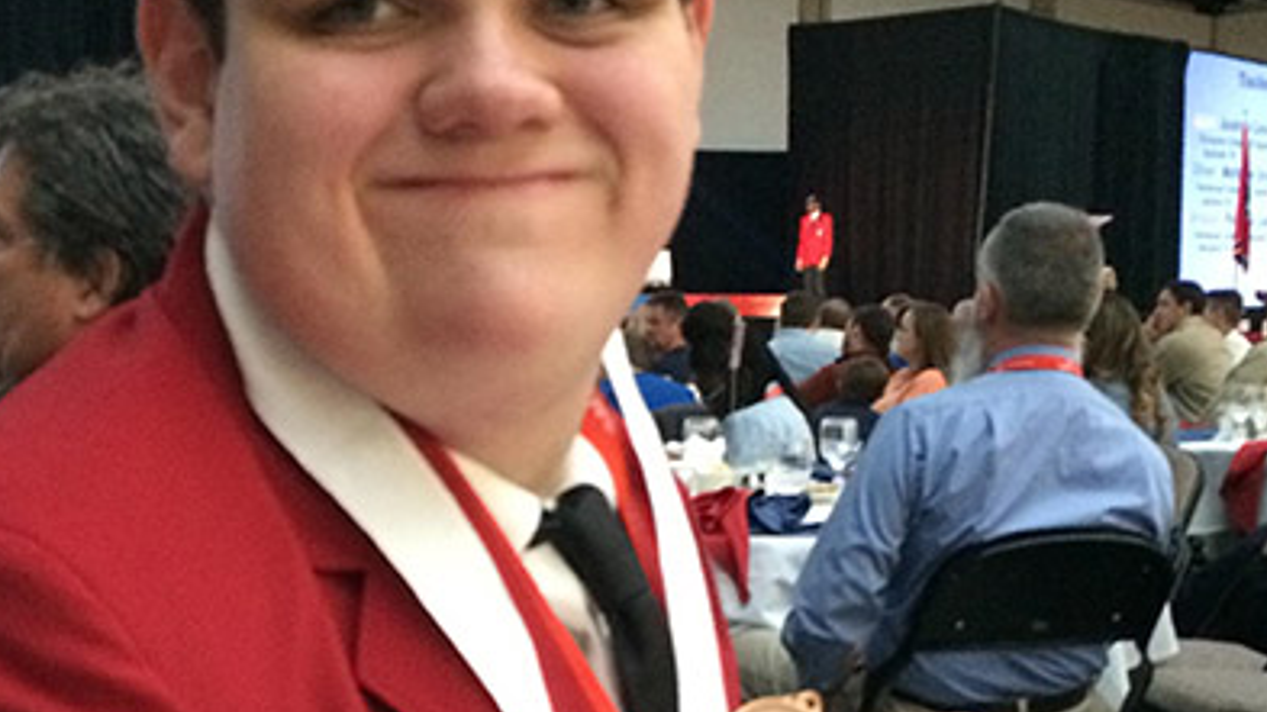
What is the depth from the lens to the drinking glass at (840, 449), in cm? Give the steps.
Edge pixels: (841, 416), (839, 481)
True size across the line of sight ≈ 19.5 cm
Size in the image = √((841 − 839)² + (481 − 416)²) = 65 px
Focal length ≈ 1480 px
Depth = focal length × true size / size in the image = 1480 × 19.5 / 65 = 444.0 cm
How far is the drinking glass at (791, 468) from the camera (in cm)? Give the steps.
Edge pixels: (788, 443), (788, 494)
True size across the line of sight ≈ 14.6 cm
Size in the image = 494 − 443 = 51 px
Depth = focal length × true size / size in the image = 1480 × 14.6 / 51 = 423.7 cm
